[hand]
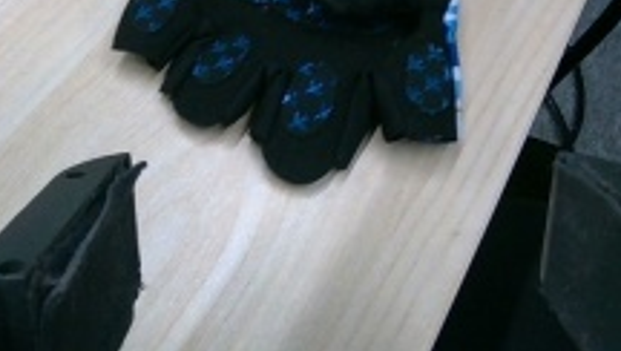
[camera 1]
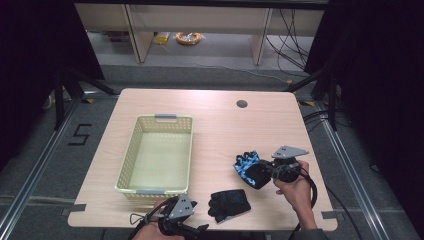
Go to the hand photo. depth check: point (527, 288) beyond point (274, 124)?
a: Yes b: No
a

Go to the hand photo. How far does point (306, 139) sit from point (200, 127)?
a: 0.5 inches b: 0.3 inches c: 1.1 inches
c

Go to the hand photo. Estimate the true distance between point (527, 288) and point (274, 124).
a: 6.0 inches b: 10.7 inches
a

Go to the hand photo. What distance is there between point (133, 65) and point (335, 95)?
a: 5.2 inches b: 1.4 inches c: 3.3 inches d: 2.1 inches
d

